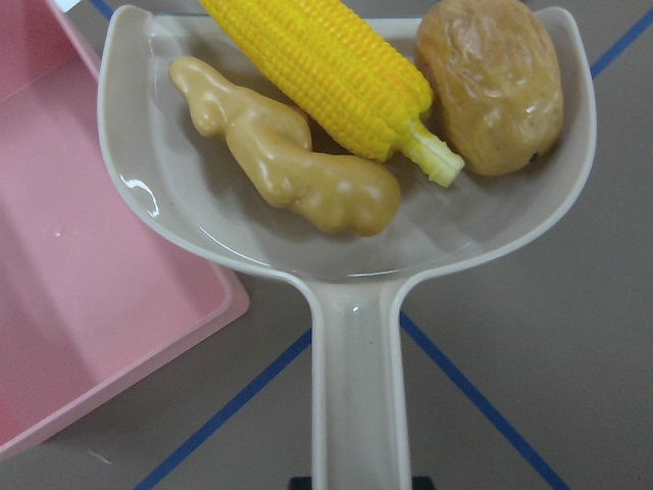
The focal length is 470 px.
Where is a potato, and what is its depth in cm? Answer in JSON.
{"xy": [486, 56], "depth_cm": 17.9}
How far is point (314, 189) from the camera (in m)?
0.186
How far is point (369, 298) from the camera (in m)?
0.154
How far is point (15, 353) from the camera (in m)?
0.400
